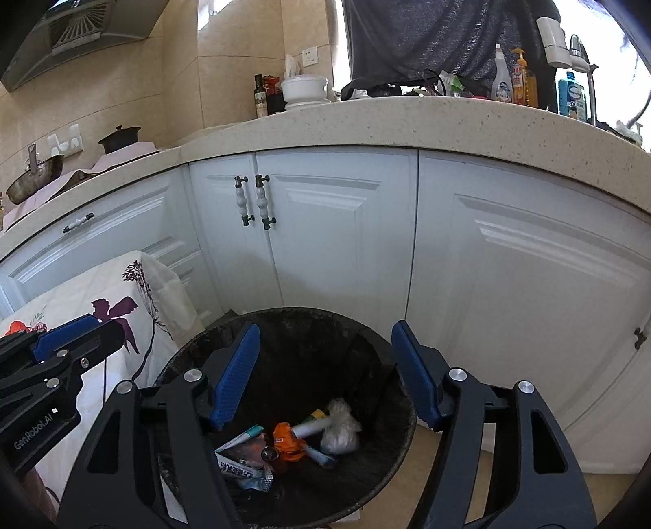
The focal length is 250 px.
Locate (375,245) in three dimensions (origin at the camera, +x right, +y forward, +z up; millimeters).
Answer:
(76, 388, 27)

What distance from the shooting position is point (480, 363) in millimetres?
338

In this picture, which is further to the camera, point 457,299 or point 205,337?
point 457,299

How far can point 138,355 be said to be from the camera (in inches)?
7.69

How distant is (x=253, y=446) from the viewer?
24.7cm

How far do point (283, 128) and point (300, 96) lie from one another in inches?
22.42

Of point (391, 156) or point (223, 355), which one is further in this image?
point (391, 156)

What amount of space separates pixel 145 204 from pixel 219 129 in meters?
0.401

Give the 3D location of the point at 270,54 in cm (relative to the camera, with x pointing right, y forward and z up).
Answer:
(-25.1, 81.5, 93.2)

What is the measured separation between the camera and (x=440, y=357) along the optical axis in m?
0.084

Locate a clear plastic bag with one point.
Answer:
[341, 432]

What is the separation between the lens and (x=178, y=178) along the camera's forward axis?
68.7cm

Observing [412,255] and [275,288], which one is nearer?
[412,255]

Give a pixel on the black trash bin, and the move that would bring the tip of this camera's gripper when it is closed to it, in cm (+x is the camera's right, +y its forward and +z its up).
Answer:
[309, 312], offset (-2.3, 18.5, -2.7)

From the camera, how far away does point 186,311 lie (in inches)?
20.08

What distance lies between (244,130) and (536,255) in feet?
1.698

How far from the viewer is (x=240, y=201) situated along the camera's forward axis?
52.4cm

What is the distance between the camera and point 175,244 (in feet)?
2.465

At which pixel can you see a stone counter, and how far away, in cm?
(407,122), 23.9 cm

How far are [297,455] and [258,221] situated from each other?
47.8cm
